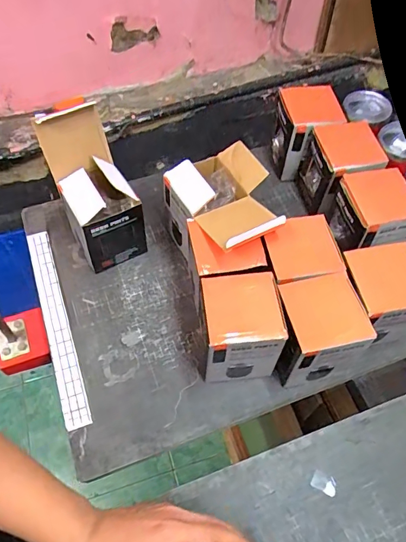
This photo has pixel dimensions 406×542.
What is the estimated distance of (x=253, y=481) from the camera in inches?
20.32

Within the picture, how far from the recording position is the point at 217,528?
381 mm

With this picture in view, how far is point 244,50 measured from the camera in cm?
106.9

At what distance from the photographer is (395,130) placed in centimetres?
69.4

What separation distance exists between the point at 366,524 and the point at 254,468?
137 millimetres

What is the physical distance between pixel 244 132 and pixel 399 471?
89.1 centimetres

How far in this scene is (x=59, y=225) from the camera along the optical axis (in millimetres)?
710

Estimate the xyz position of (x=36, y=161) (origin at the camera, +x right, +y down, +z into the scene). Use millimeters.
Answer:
(-391, -256, 1018)

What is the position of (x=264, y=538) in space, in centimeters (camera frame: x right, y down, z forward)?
(6.9, 29.9, 48.6)

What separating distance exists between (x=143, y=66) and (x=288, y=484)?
0.92m

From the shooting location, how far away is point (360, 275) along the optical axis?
1.752ft

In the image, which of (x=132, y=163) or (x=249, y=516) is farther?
(x=132, y=163)

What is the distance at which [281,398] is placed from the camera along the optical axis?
0.57m

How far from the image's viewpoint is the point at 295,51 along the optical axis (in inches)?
44.06

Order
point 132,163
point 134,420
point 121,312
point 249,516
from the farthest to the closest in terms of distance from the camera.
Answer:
1. point 132,163
2. point 121,312
3. point 134,420
4. point 249,516

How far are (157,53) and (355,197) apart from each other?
65.5 centimetres

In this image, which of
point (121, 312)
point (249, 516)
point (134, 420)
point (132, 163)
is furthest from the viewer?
point (132, 163)

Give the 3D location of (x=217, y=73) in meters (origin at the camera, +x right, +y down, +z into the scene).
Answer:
(0.036, -0.493, 1.093)

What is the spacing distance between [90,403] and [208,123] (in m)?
0.78

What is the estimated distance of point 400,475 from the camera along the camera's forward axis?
0.52 meters

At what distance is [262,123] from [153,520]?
3.304 feet

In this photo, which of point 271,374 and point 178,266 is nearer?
point 271,374

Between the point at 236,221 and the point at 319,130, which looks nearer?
the point at 236,221
